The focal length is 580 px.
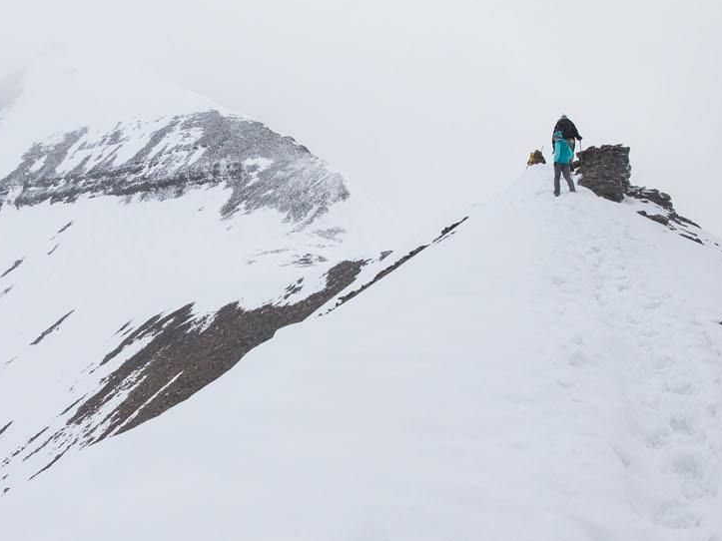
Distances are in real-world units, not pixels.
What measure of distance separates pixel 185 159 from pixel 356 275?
4850 cm

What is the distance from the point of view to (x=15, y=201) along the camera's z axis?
76.3m

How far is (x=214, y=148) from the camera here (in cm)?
6874

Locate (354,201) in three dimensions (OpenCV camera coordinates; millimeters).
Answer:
(-771, -6693, 56121)

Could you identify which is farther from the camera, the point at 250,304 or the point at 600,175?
the point at 250,304

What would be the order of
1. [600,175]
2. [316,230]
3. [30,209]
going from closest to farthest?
[600,175] < [316,230] < [30,209]

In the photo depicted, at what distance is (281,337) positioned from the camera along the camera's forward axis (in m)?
11.2

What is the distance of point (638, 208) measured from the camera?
20320 mm

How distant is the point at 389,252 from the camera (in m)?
28.2

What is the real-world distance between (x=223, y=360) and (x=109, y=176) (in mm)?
55069

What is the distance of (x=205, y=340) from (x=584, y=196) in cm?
1857

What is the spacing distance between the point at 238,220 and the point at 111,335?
1844cm

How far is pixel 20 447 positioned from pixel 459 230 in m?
26.0

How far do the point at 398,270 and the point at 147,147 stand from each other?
215ft

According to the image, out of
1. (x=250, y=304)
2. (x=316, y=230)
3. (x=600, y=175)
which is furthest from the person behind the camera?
(x=316, y=230)

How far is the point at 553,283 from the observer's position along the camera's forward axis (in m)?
11.9

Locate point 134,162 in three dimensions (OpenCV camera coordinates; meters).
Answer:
(-27.88, -13.26, 70.86)

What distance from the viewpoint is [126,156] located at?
73664mm

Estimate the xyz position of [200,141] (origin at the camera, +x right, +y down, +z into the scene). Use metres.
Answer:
(-19.88, -15.89, 71.29)

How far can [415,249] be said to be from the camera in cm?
2289

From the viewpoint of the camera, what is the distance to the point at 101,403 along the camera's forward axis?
28499mm
